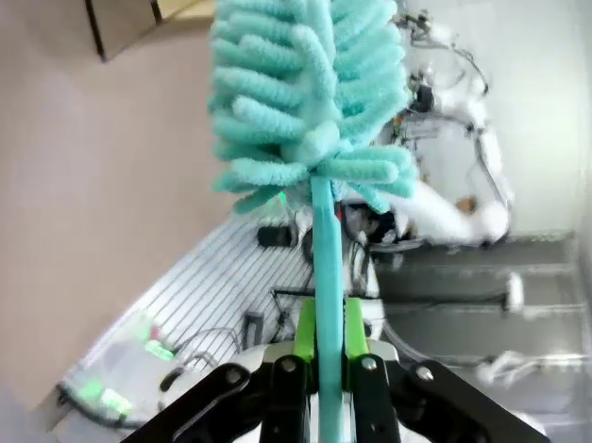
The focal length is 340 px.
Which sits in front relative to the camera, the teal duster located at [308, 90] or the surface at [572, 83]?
teal duster located at [308, 90]
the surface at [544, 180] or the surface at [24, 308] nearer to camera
surface at [24, 308]
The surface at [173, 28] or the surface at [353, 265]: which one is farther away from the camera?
surface at [353, 265]
